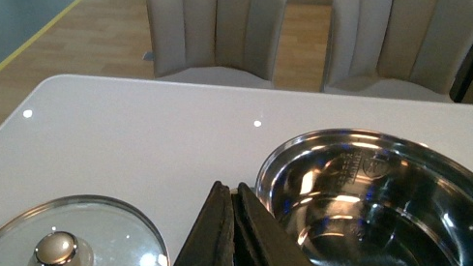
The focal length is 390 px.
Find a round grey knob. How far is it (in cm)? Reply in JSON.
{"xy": [57, 248], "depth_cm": 40.5}
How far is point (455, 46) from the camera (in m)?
1.295
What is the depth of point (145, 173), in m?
0.602
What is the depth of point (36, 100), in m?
0.781
